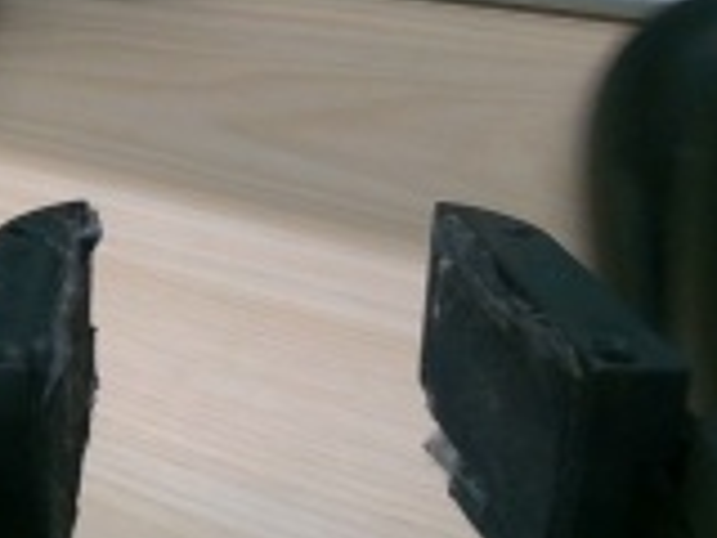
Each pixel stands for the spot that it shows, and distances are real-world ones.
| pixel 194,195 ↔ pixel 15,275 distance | 0.158 m |
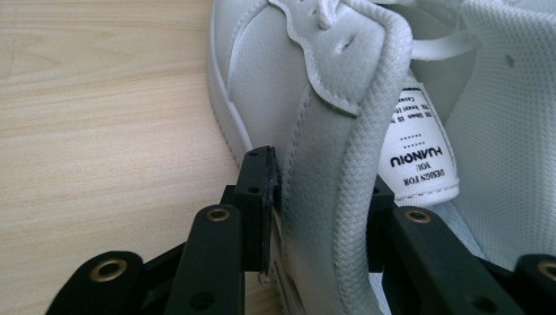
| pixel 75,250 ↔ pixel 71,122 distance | 0.069 m |
